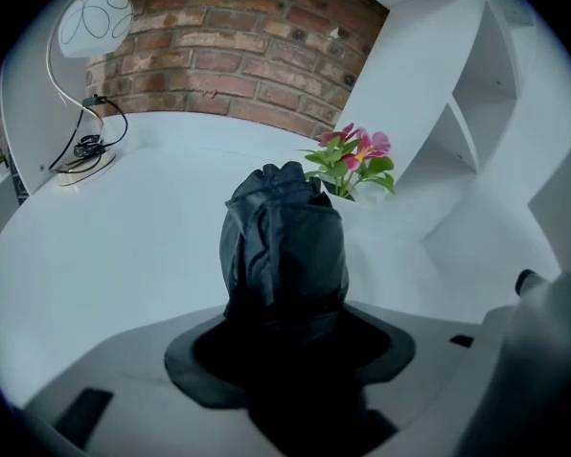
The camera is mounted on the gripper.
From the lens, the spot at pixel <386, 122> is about 17.3 cm away.
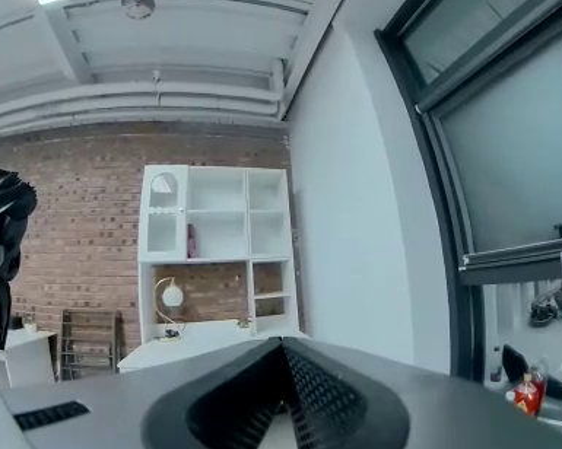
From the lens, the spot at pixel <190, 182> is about 164.0 cm away.
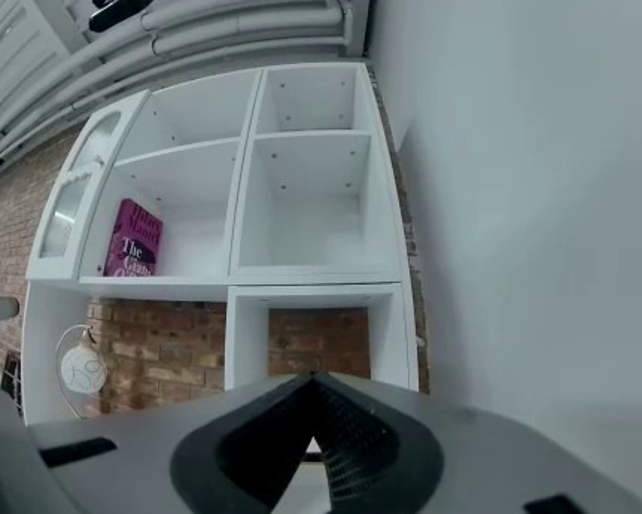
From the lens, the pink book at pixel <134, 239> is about 53.5 cm away.
